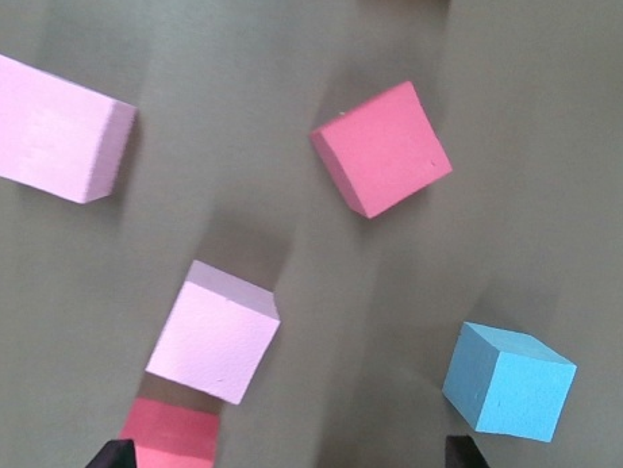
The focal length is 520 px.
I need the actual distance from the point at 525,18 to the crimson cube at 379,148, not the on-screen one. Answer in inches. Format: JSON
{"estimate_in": 6.2}

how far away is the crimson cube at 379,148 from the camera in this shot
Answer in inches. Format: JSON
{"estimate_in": 11.9}

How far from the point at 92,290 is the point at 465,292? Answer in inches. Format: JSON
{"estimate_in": 10.5}

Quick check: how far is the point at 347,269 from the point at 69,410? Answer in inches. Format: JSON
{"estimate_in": 8.7}

